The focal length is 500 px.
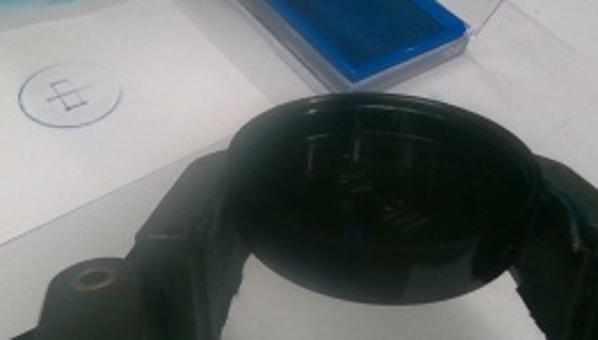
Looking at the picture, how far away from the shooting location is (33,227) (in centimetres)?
17.4

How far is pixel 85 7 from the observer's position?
24.9 centimetres

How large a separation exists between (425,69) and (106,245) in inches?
6.78

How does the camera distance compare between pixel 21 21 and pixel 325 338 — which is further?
pixel 21 21

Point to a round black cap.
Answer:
(382, 197)

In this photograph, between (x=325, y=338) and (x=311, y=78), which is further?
(x=311, y=78)

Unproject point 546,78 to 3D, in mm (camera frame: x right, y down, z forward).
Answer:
(138, -51, 267)

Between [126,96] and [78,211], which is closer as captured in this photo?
[78,211]

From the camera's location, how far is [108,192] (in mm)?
186

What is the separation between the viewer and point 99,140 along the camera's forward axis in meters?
0.200

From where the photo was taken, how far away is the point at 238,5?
26.7 centimetres

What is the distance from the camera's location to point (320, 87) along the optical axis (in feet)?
0.775

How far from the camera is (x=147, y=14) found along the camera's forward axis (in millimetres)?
252

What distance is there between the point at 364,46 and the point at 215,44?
0.072 metres

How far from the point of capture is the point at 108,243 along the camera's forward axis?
174mm

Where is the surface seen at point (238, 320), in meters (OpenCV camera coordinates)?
(-0.019, 0.049, 0.162)

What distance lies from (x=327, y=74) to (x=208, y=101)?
0.183 feet

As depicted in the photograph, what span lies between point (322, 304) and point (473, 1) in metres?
0.229
